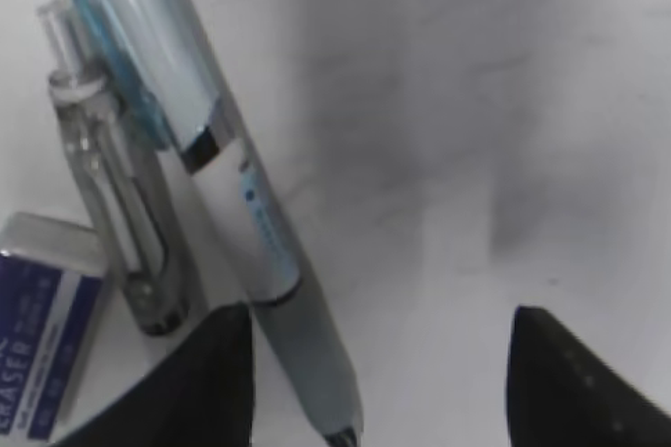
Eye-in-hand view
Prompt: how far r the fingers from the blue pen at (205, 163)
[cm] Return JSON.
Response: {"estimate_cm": 5.1}

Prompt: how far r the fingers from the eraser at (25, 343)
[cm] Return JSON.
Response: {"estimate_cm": 7.4}

